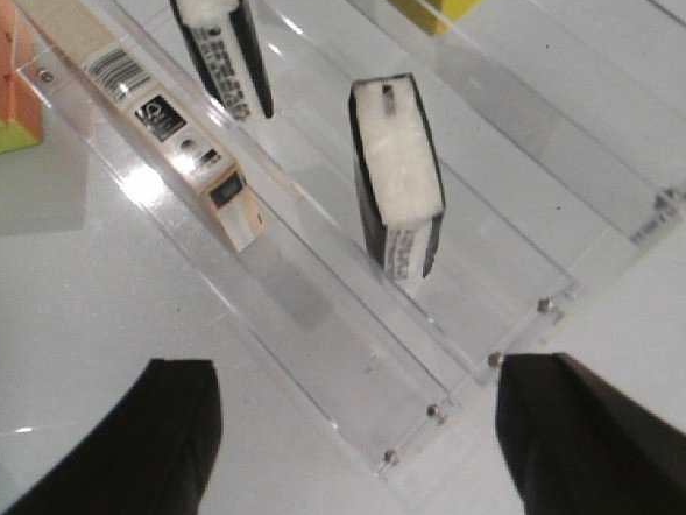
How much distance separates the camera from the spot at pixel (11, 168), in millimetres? 359
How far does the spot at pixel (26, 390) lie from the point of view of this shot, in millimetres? 317
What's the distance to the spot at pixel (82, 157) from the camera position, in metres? 0.360
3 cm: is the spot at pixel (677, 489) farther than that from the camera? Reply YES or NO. YES
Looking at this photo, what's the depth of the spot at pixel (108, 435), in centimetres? 9.0
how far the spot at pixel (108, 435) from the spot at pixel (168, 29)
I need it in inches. 14.0
